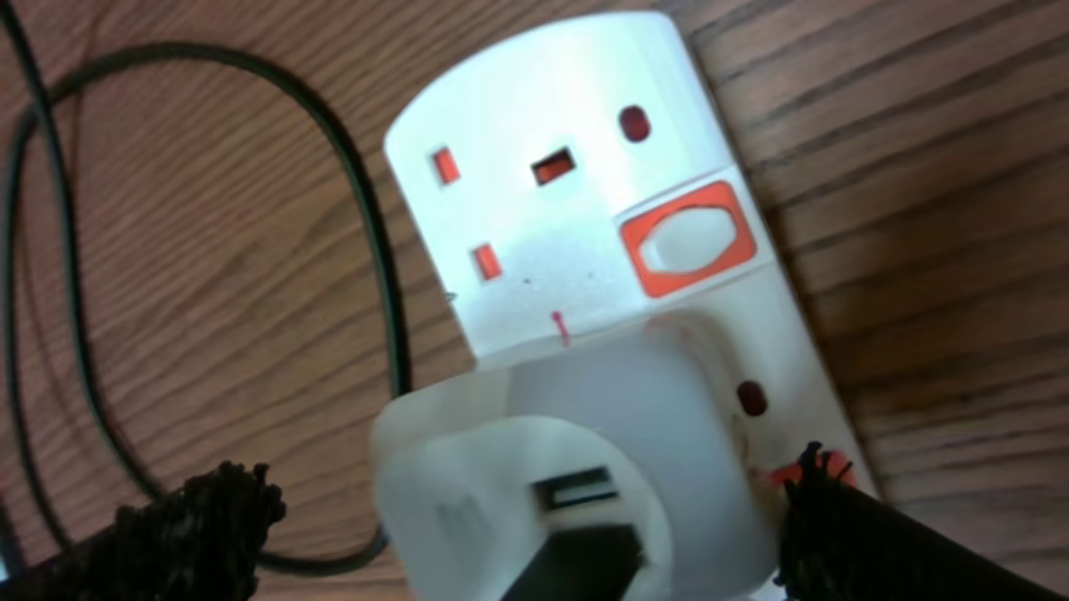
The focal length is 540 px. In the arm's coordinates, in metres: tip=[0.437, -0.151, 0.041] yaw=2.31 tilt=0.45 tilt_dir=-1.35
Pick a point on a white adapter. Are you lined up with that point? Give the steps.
White adapter: at (552, 441)
Going straight down, the gripper lands at: (528, 497)
Error right in the image ≈ 0.008 m
Error up in the image ≈ 0.017 m
Image right, in the arm's axes = (cos(yaw), sin(yaw)) = (cos(2.31), sin(2.31)) = (-0.674, 0.739)
Image up, in the arm's axes = (-sin(yaw), cos(yaw)) = (-0.739, -0.674)
Move = error right · image right + error up · image up = 0.008 · (-0.674, 0.739) + 0.017 · (-0.739, -0.674) = (-0.018, -0.006) m
Target = tip + move = (0.437, -0.151) + (-0.018, -0.006) = (0.419, -0.157) m
Distance to move = √((-0.018)² + (-0.006)²) = 0.019 m
Lined up (within 0.02 m)? 0.019 < 0.02, so yes
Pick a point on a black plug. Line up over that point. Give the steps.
Black plug: at (587, 555)
Going straight down, the gripper lands at: (528, 497)
Error right in the image ≈ 0.015 m
Error up in the image ≈ 0.005 m, ignoring height (the point only appears below the landing spot because of the viewpoint)
Image right, in the arm's axes = (cos(yaw), sin(yaw)) = (cos(2.31), sin(2.31)) = (-0.674, 0.739)
Image up, in the arm's axes = (-sin(yaw), cos(yaw)) = (-0.739, -0.674)
Move = error right · image right + error up · image up = 0.015 · (-0.674, 0.739) + 0.005 · (-0.739, -0.674) = (-0.014, 0.008) m
Target = tip + move = (0.437, -0.151) + (-0.014, 0.008) = (0.423, -0.143) m
Distance to move = √((-0.014)² + 0.008²) = 0.016 m
Already lined up (within 0.02 m)? 0.016 < 0.02, so yes
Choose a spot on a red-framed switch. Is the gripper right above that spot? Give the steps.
Red-framed switch: at (682, 241)
Going straight down, the gripper lands at: (528, 497)
Error right in the image ≈ 0.021 m
Error up in the image ≈ 0.043 m
Image right, in the arm's axes = (cos(yaw), sin(yaw)) = (cos(2.31), sin(2.31)) = (-0.674, 0.739)
Image up, in the arm's axes = (-sin(yaw), cos(yaw)) = (-0.739, -0.674)
Move = error right · image right + error up · image up = 0.021 · (-0.674, 0.739) + 0.043 · (-0.739, -0.674) = (-0.046, -0.013) m
Target = tip + move = (0.437, -0.151) + (-0.046, -0.013) = (0.391, -0.164) m
Distance to move = √((-0.046)² + (-0.013)²) = 0.048 m
Lined up (within 0.02 m)? 0.048 ≥ 0.02, so no
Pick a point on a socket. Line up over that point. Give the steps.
Socket: at (568, 184)
Going straight down, the gripper lands at: (528, 497)
Error right in the image ≈ -0.002 m
Error up in the image ≈ 0.053 m
Image right, in the arm's axes = (cos(yaw), sin(yaw)) = (cos(2.31), sin(2.31)) = (-0.674, 0.739)
Image up, in the arm's axes = (-sin(yaw), cos(yaw)) = (-0.739, -0.674)
Move = error right · image right + error up · image up = -0.002 · (-0.674, 0.739) + 0.053 · (-0.739, -0.674) = (-0.038, -0.037) m
Target = tip + move = (0.437, -0.151) + (-0.038, -0.037) = (0.399, -0.188) m
Distance to move = √((-0.038)² + (-0.037)²) = 0.053 m
Already lined up (within 0.02 m)? 0.053 ≥ 0.02, so no
